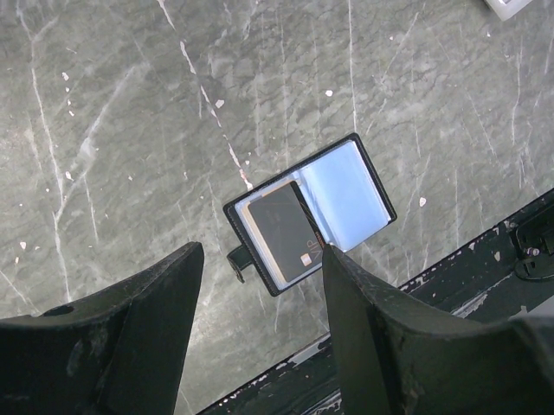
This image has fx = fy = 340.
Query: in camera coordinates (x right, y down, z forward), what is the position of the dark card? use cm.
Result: (1.6, 2.8, 33.0)
